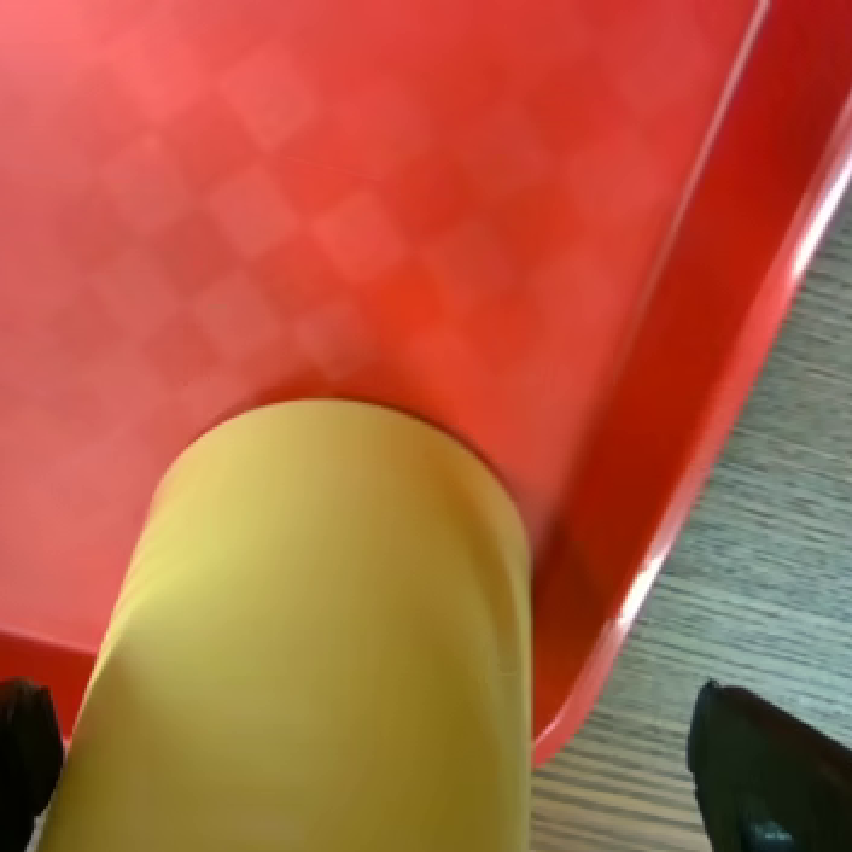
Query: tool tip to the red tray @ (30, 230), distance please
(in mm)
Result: 97
